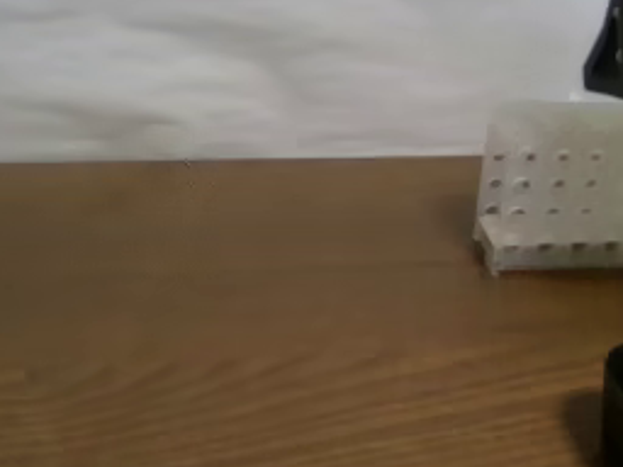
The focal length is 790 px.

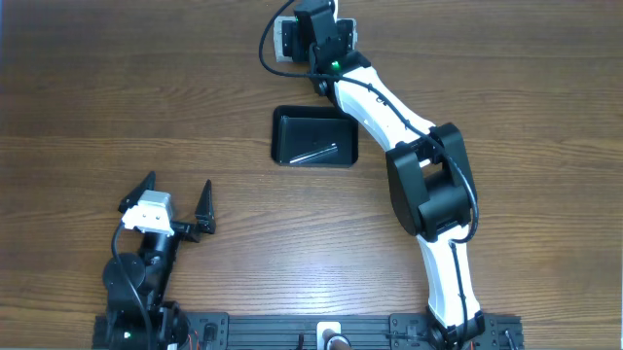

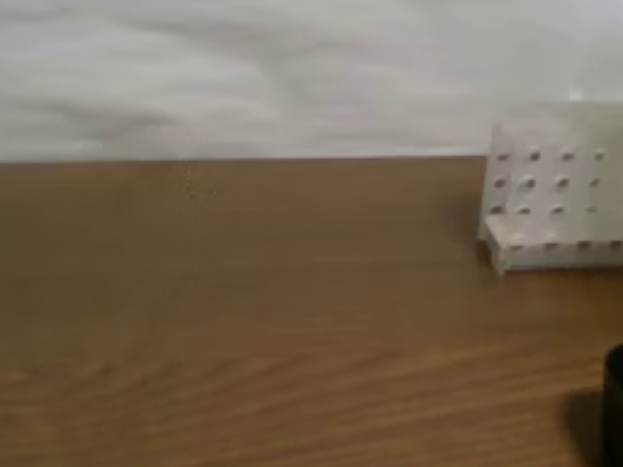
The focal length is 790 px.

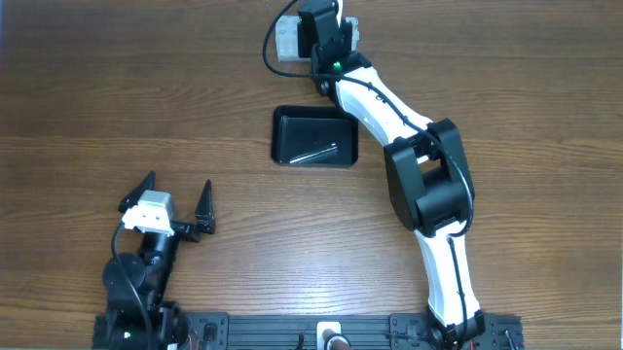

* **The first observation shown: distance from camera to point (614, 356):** 13.9 inches
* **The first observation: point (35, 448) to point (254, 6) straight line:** 14.0 inches
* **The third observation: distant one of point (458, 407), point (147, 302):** point (147, 302)
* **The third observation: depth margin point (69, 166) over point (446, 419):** 9.9 inches
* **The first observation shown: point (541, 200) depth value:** 18.7 inches
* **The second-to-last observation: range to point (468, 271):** 19.5 inches
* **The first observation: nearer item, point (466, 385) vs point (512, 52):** point (466, 385)
